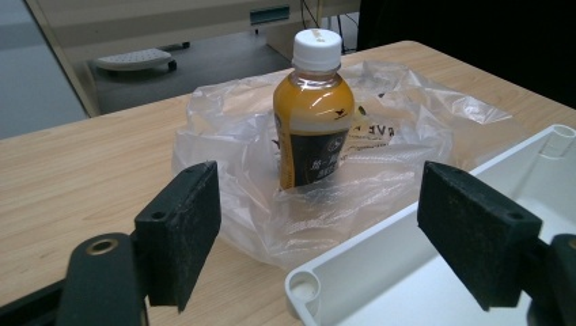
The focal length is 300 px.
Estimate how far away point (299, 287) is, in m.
0.157
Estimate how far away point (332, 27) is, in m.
1.762
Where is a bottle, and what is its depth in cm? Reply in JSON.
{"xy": [313, 93], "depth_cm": 18.9}
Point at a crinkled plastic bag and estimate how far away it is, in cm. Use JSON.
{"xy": [420, 122], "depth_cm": 33.2}
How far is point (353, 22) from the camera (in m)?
1.846
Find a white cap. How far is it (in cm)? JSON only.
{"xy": [317, 42], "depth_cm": 17.5}
